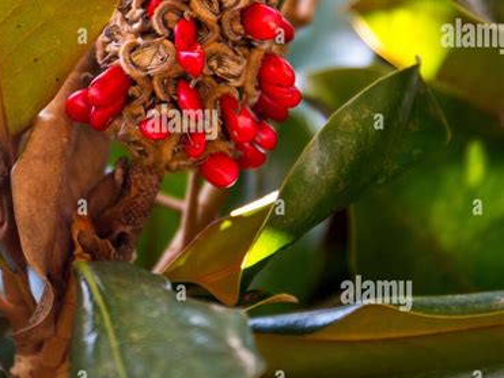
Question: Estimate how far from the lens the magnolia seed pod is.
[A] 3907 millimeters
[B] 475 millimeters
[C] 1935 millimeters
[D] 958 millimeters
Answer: [B] 475 millimeters

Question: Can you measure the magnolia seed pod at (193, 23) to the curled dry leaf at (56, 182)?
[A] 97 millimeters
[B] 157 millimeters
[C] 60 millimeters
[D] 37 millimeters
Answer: [C] 60 millimeters

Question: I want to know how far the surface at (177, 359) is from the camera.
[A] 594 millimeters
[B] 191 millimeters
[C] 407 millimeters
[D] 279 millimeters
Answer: [C] 407 millimeters

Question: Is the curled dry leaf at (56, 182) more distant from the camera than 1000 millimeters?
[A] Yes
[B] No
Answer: [B] No

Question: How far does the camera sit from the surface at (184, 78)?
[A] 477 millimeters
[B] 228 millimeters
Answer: [A] 477 millimeters

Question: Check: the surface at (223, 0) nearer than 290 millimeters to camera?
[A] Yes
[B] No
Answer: [B] No

